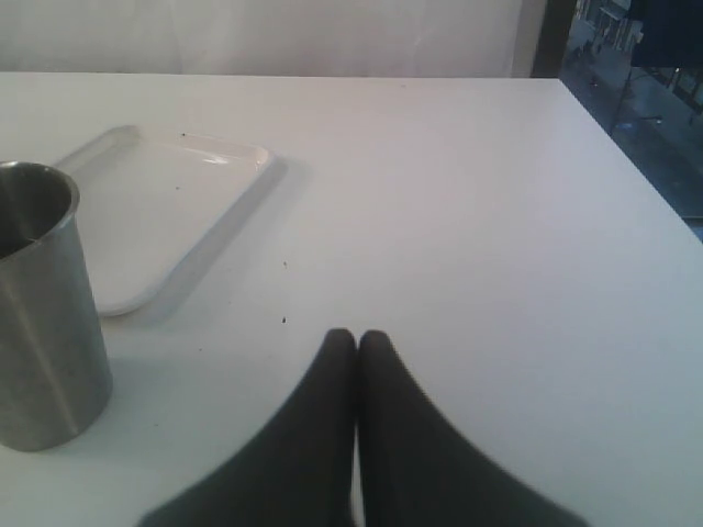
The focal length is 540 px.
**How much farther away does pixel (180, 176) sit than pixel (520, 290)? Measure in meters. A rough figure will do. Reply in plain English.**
The depth offset of pixel (180, 176) relative to pixel (520, 290) is 0.12 m.

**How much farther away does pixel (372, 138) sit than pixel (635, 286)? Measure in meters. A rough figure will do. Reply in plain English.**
The depth offset of pixel (372, 138) relative to pixel (635, 286) is 0.19 m.

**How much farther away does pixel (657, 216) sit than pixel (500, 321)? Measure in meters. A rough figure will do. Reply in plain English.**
The depth offset of pixel (657, 216) relative to pixel (500, 321) is 0.10 m.

